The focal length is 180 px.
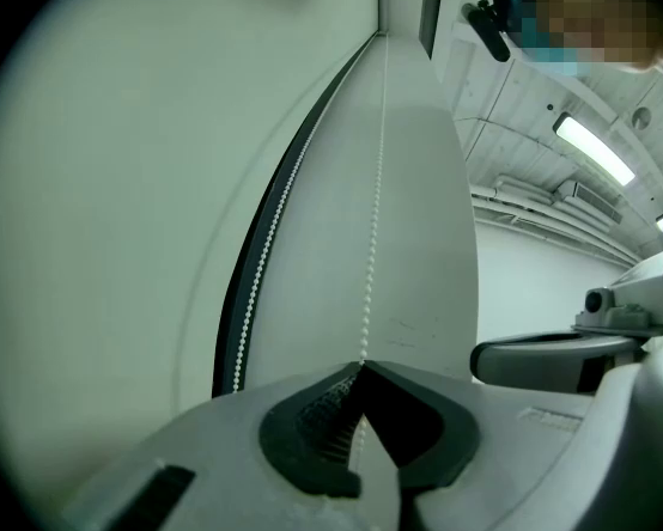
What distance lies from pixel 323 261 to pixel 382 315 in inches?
2.90

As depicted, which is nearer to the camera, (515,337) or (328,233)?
(515,337)

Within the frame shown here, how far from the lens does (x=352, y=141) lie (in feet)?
0.723

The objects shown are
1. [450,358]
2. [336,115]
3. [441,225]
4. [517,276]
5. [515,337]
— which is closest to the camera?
[515,337]

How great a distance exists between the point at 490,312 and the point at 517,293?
17.93 inches

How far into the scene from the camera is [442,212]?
168mm

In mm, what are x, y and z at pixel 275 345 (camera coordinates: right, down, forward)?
(-52, 72, 155)

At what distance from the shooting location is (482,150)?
45.66 inches

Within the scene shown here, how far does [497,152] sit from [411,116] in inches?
71.39

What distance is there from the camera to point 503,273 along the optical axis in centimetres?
144.2

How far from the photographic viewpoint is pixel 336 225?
0.181m

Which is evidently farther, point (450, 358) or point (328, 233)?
point (328, 233)

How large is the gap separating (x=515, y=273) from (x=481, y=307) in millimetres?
641

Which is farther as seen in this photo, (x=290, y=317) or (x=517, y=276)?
(x=517, y=276)

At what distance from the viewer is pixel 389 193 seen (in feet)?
0.608

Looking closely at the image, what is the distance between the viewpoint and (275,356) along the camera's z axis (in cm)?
15.2

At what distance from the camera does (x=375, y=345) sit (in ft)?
0.467

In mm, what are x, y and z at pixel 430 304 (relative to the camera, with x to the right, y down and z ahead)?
(88, 34, 144)

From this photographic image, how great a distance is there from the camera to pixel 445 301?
14.1 centimetres

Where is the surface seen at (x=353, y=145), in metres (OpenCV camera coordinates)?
(0.026, -0.162, 0.217)

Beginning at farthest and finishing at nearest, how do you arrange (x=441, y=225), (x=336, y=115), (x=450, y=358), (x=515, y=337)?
(x=336, y=115)
(x=441, y=225)
(x=450, y=358)
(x=515, y=337)

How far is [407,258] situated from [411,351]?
0.084 metres

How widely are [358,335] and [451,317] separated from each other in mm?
86
